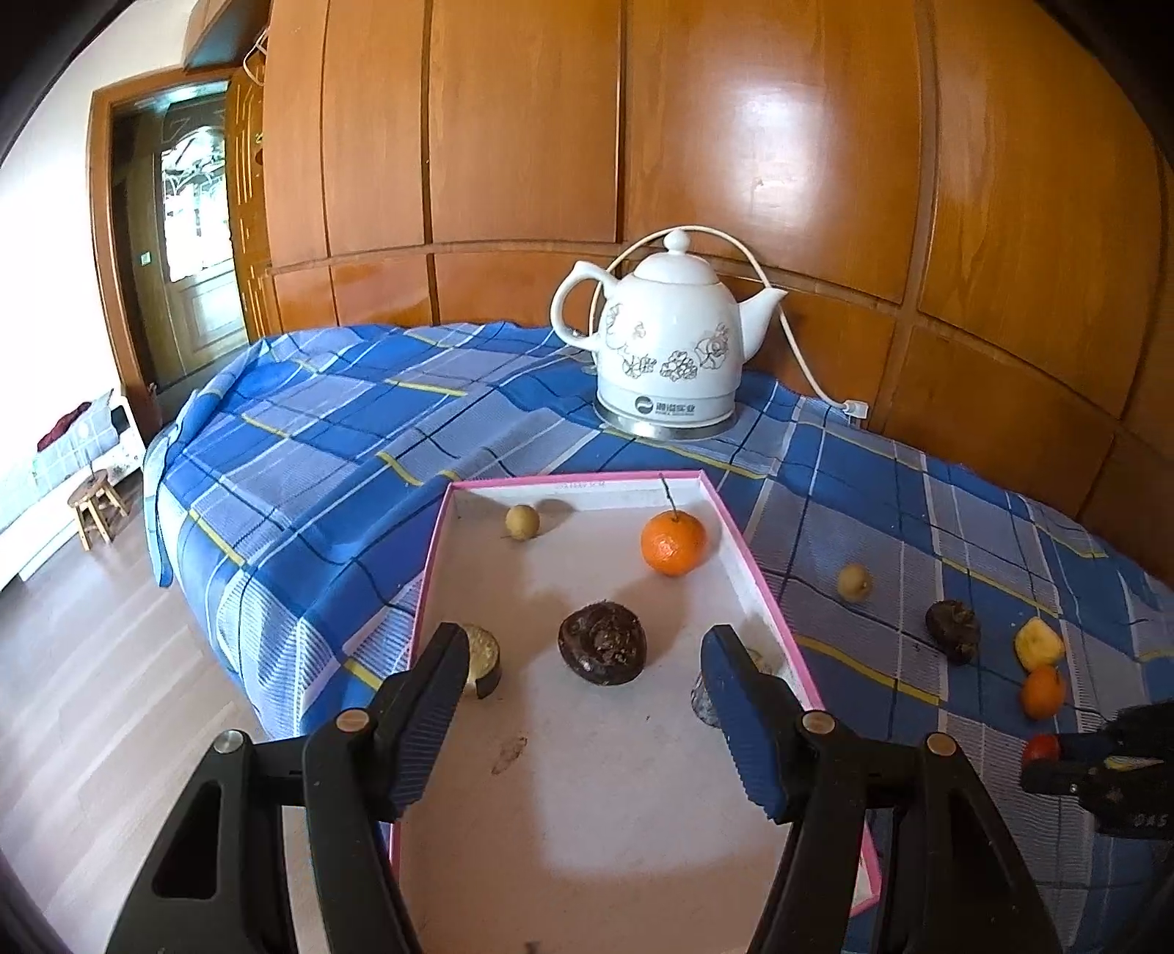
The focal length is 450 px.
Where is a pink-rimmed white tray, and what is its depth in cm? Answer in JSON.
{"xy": [580, 816], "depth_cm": 16.5}
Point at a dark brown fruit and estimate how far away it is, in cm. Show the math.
Pixel: (601, 637)
Opposite edges: (566, 662), (642, 628)
Size in pixels = √((642 - 566)² + (662 - 628)²) = 83 px
Real size ≈ 4.2 cm
Distance from the camera = focal length × real size / size in pixels = 450 × 4.2 / 83 = 22.8 cm
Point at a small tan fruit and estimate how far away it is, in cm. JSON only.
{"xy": [519, 518], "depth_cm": 29.7}
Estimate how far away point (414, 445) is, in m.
0.39
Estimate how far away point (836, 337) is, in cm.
46.3
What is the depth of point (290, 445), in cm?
43.3
